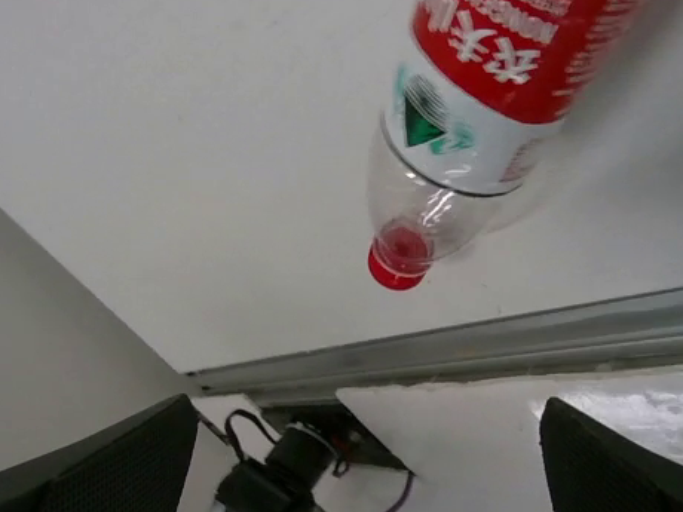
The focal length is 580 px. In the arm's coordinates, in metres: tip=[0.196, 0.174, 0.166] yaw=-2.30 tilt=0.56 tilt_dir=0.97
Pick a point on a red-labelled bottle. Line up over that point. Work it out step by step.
Red-labelled bottle: at (502, 51)
Going straight down, the gripper lands at: (588, 111)
Gap right in the image ≈ -0.016 m
Gap up in the image ≈ 0.048 m
Image right, in the arm's axes = (cos(yaw), sin(yaw)) = (cos(-2.30), sin(-2.30)) = (-0.666, -0.746)
Image up, in the arm's axes = (-sin(yaw), cos(yaw)) = (0.746, -0.666)
Move = gap right * image right + gap up * image up = -0.016 * (-0.666, -0.746) + 0.048 * (0.746, -0.666) = (0.046, -0.020) m
New position = tip + move = (0.196, 0.174) + (0.046, -0.020) = (0.242, 0.154) m
Length of the move = sqrt(0.046^2 + (-0.020)^2) = 0.050 m
Lined up before the move (within 0.02 m)? 0.050 >= 0.02, so no
